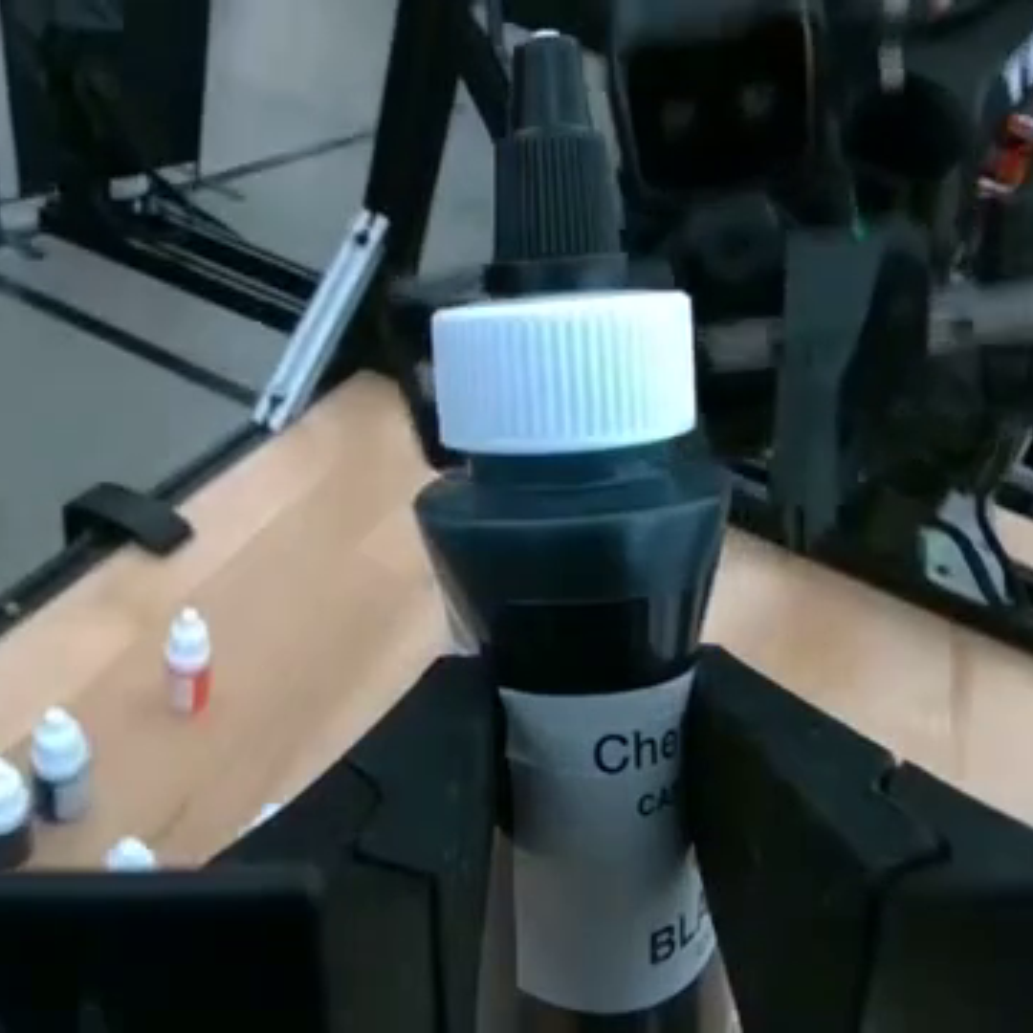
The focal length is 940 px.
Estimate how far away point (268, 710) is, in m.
0.399
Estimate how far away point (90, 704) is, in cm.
37.9
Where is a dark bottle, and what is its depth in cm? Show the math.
Location: (578, 517)
Edges: (422, 529), (720, 536)
Span in pixels = sqrt((720 - 422)^2 + (536 - 529)^2) = 298 px
True span ≈ 3.0 cm
Depth = focal length * true span / span in pixels = 940 * 3.0 / 298 = 9.5 cm
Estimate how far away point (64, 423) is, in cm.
189.7
